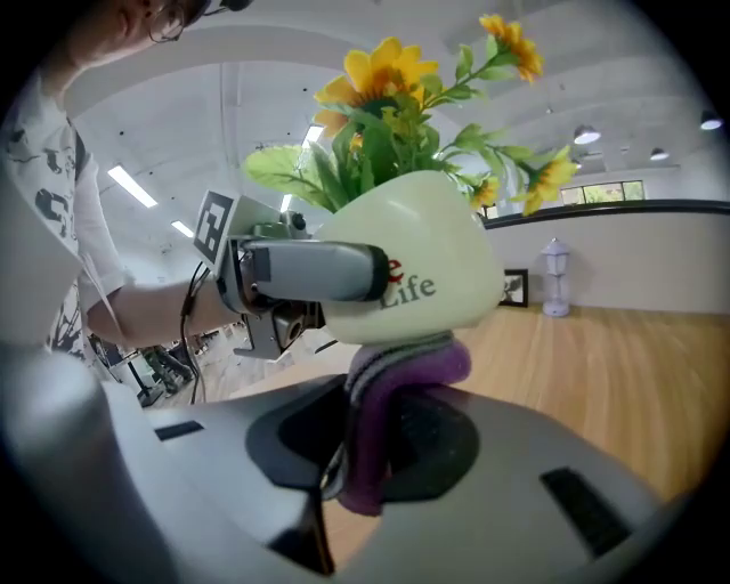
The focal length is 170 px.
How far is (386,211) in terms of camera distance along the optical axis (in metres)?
0.089

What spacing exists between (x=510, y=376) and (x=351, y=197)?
35.6 centimetres

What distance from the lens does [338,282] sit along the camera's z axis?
0.084 meters

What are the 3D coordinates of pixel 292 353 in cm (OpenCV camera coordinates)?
(-97.1, 88.7, 214.1)

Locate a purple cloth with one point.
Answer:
(388,392)

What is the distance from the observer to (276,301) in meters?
0.140

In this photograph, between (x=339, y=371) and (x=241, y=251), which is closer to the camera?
(x=241, y=251)

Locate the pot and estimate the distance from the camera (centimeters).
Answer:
(439, 281), 8.4 centimeters

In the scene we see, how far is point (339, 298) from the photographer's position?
86 millimetres

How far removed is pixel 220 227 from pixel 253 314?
80 millimetres

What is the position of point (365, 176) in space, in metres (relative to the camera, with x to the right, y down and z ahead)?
(0.001, -0.071, 0.098)

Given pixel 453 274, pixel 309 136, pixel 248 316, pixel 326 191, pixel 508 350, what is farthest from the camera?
pixel 309 136

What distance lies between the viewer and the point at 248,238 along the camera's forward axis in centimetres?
11.7

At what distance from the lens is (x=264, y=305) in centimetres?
13.2

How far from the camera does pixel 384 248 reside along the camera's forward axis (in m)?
0.092

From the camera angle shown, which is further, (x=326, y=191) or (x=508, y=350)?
(x=508, y=350)

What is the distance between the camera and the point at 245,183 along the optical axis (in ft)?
10.026

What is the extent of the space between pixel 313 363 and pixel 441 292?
1.503 feet

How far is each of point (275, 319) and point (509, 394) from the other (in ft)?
1.115
